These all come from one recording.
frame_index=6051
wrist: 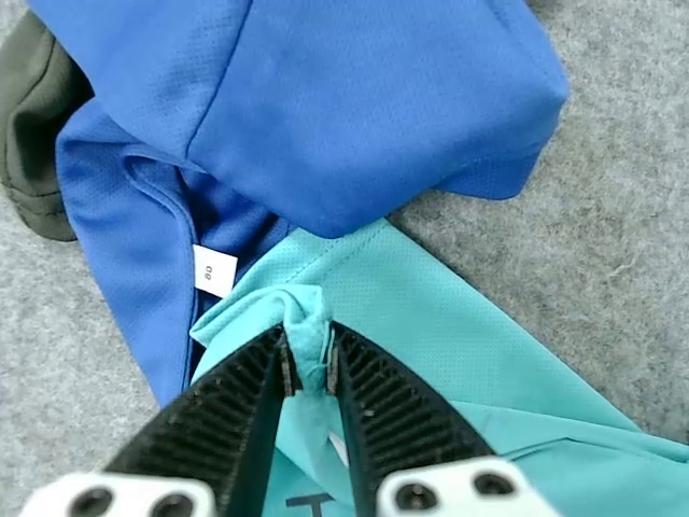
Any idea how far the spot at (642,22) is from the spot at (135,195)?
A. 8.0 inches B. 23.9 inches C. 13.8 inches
A
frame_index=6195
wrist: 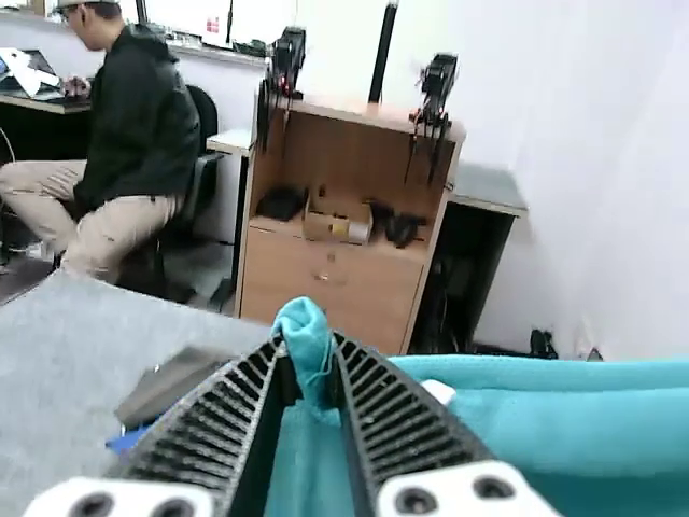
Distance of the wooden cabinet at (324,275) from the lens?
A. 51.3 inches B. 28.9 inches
A
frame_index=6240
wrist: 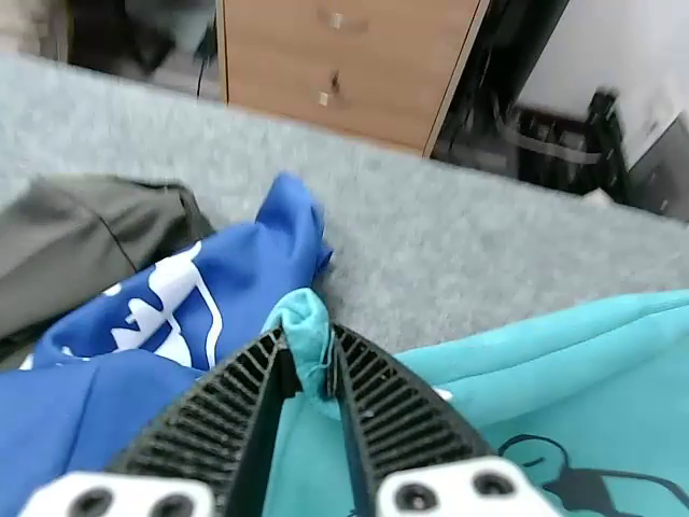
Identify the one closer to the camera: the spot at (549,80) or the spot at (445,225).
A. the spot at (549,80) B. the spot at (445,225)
B
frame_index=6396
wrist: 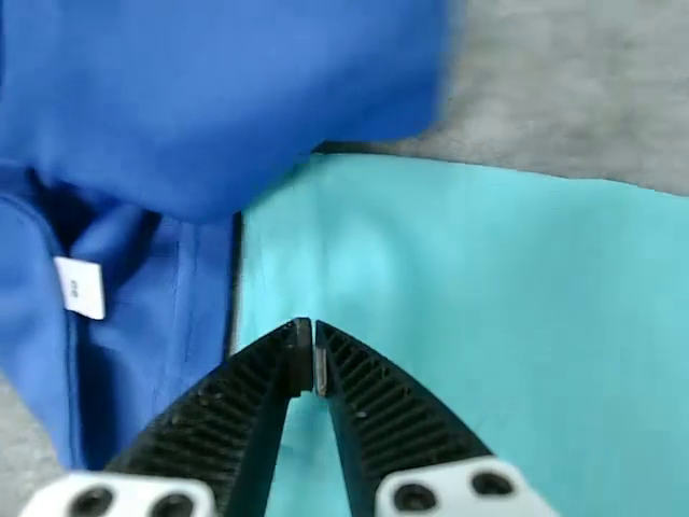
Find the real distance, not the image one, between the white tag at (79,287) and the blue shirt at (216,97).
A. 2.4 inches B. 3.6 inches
A
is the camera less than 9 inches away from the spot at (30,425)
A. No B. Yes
B
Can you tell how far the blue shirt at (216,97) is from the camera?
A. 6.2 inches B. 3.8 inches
B
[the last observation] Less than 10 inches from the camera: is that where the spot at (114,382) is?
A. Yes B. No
A
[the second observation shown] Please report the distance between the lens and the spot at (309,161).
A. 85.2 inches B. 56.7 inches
B
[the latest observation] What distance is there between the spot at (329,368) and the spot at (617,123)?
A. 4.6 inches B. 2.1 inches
A
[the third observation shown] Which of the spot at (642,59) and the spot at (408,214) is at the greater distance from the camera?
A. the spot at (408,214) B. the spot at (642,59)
B
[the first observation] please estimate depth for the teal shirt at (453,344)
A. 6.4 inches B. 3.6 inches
A
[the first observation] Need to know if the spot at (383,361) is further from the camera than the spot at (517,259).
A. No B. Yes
A
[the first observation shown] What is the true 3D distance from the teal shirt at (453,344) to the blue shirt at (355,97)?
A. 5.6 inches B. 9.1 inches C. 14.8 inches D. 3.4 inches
D
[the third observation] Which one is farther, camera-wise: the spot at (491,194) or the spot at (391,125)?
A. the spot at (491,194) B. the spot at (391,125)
B
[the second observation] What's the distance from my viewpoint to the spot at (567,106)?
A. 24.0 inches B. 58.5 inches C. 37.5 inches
B
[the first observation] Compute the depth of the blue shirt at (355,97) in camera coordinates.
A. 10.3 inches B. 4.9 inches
B
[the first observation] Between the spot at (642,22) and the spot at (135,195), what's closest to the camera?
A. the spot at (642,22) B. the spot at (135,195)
B
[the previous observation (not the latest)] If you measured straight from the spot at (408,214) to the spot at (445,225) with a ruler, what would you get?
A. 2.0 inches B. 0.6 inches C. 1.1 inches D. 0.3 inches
C
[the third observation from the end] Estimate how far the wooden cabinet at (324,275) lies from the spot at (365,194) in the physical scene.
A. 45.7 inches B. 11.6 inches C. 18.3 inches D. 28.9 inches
B
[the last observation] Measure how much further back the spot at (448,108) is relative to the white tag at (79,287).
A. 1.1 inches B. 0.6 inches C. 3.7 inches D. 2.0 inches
A
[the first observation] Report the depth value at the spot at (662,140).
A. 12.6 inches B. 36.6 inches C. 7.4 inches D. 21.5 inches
C
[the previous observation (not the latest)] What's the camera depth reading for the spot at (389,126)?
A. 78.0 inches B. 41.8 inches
B
